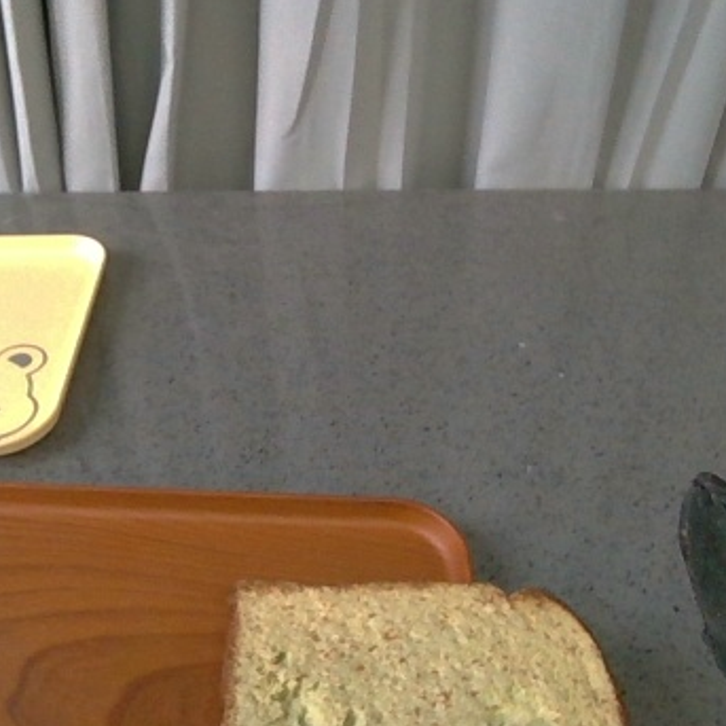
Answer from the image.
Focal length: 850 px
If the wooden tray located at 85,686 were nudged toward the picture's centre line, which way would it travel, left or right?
right
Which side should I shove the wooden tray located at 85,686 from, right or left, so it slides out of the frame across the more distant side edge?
left
